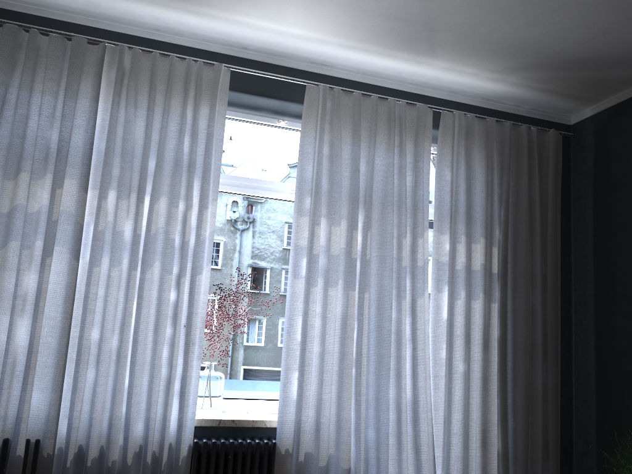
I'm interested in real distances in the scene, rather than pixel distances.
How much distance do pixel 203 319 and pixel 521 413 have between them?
1.99m

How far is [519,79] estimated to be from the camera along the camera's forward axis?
348cm

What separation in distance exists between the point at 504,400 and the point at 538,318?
56 centimetres

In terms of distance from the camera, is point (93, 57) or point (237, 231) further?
point (237, 231)

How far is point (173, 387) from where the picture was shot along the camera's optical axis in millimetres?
2743

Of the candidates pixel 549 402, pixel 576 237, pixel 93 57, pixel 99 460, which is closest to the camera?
pixel 99 460

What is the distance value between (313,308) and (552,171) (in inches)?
74.3

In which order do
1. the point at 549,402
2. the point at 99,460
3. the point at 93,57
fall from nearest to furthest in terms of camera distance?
1. the point at 99,460
2. the point at 93,57
3. the point at 549,402

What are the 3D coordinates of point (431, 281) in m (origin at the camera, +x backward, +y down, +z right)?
(-3.32, 0.22, 0.70)

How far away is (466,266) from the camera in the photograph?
3.38 meters

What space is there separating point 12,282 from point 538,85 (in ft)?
10.8

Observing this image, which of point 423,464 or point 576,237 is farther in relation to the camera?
point 576,237

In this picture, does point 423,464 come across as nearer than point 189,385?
No

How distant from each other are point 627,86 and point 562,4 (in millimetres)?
1102

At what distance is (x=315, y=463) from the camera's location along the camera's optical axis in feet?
9.59

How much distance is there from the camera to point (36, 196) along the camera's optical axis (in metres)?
2.72

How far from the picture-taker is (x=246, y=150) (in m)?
3.47

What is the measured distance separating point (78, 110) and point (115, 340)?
3.97ft

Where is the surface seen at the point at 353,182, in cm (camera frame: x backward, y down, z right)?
(-319, -37, 22)

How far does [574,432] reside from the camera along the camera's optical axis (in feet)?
12.0

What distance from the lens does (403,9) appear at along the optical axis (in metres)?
2.82

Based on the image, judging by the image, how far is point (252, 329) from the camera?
3.33 m

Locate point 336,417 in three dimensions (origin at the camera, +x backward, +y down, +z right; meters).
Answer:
(-3.01, 0.94, 0.11)
